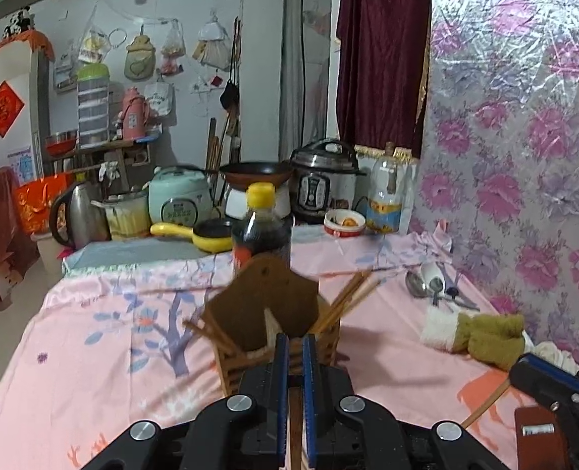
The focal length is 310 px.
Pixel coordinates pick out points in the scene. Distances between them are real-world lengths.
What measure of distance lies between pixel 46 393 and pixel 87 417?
10.2cm

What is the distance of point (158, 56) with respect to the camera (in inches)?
77.46

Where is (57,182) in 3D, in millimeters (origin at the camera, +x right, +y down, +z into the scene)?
(-1458, -373, 1546)

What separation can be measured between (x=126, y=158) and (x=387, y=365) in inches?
82.66

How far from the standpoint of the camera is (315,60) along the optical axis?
2.176 meters

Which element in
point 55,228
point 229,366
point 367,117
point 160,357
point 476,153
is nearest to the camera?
point 229,366

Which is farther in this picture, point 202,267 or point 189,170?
point 189,170

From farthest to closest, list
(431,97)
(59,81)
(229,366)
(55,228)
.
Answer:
(59,81) → (55,228) → (431,97) → (229,366)

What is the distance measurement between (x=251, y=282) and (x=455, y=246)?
24.29 inches

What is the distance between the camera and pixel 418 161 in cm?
81.6

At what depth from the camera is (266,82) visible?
7.023 feet

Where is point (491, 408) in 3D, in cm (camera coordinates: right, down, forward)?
(29.6, 24.4, 32.8)

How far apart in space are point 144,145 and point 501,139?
2057 mm

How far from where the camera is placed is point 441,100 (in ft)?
2.207

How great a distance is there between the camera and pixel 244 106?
7.165 ft

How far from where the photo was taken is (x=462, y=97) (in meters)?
0.609

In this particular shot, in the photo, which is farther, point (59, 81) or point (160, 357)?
point (59, 81)

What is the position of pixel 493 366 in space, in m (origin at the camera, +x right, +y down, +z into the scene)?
(0.338, 0.209, 0.396)

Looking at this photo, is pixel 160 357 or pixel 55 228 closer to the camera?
pixel 160 357

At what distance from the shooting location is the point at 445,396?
1.194 ft

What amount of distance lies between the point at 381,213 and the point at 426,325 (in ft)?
1.551

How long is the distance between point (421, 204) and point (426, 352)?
51.9cm

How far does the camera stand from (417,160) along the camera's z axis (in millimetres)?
813
